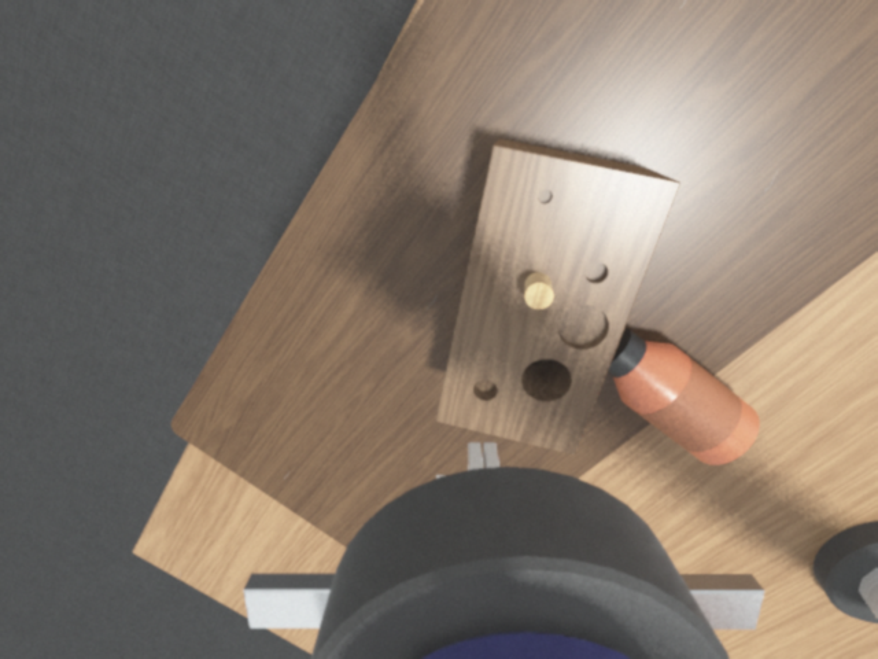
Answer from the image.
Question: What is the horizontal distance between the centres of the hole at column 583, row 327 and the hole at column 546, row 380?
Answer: approximately 39 millimetres

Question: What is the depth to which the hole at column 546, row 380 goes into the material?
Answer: approximately 43 millimetres

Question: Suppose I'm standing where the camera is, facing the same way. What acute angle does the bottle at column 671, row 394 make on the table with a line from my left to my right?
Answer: approximately 36°

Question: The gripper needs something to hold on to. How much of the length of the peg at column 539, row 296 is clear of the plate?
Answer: approximately 17 millimetres

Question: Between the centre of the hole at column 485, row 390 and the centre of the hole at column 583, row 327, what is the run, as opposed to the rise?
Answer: approximately 68 millimetres

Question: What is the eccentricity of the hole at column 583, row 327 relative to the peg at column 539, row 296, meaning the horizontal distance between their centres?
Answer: approximately 35 millimetres

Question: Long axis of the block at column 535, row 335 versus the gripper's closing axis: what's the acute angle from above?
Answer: approximately 79°

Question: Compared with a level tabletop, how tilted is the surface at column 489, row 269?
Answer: approximately 0°

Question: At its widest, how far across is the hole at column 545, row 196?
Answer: approximately 7 millimetres

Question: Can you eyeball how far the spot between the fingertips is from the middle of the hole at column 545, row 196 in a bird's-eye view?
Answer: approximately 82 millimetres

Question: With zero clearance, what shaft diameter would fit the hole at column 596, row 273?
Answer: approximately 12 millimetres

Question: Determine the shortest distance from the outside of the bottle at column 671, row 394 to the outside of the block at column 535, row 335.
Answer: approximately 4 millimetres

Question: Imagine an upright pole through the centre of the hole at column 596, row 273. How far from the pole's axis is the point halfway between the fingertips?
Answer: approximately 65 millimetres

